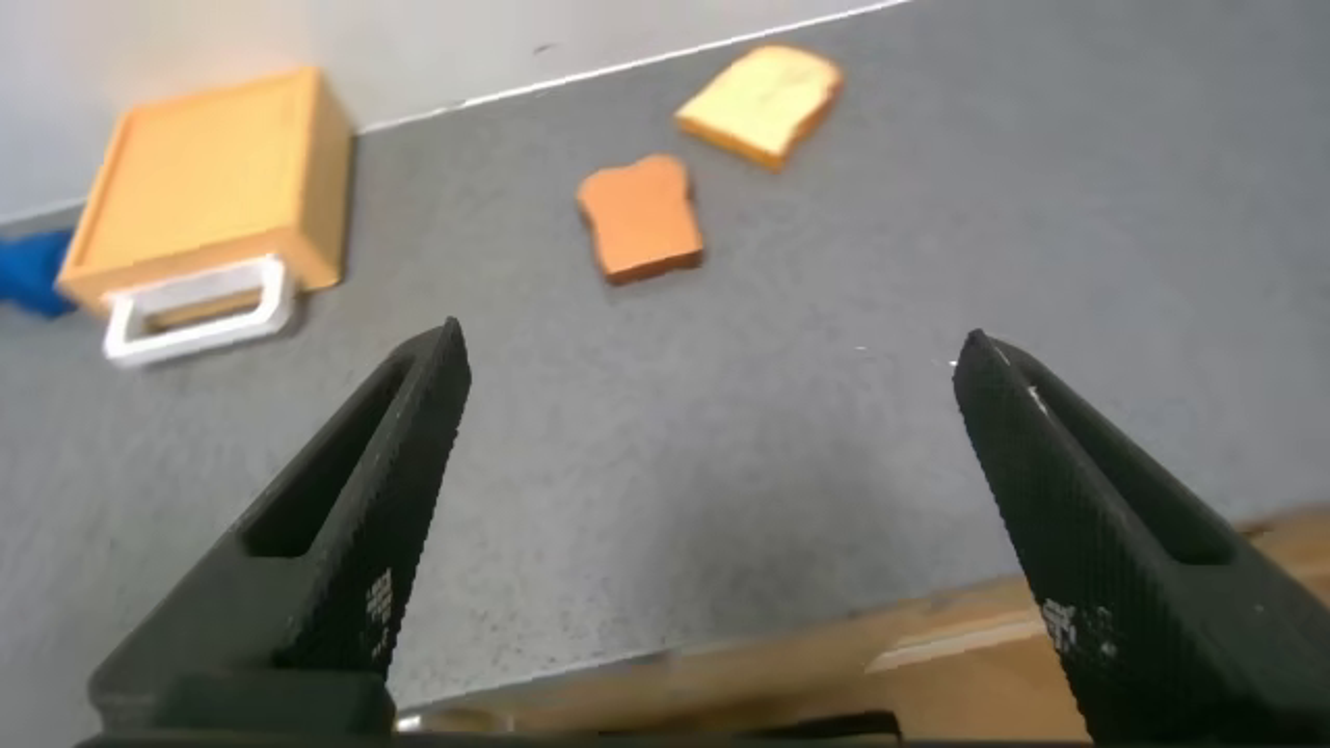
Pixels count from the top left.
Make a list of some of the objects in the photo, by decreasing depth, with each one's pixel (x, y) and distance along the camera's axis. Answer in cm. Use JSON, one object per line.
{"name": "yellow bread slice", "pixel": [769, 98], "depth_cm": 60.1}
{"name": "orange box", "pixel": [185, 185], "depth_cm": 57.0}
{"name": "brown toast slice", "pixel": [641, 219], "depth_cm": 54.7}

